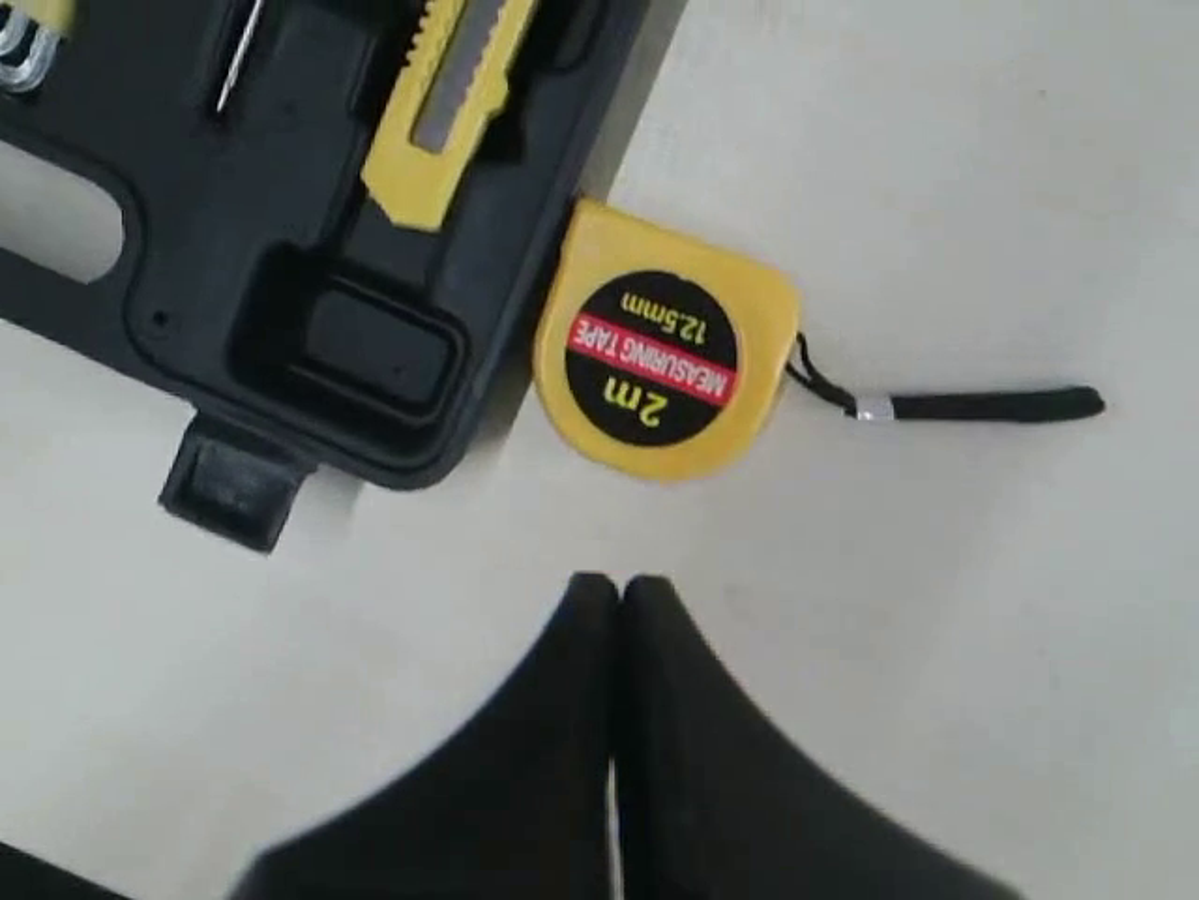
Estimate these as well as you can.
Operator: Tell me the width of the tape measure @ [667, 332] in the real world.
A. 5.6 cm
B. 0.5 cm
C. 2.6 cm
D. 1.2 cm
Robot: A
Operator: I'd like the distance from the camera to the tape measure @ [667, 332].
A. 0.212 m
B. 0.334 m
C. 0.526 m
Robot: A
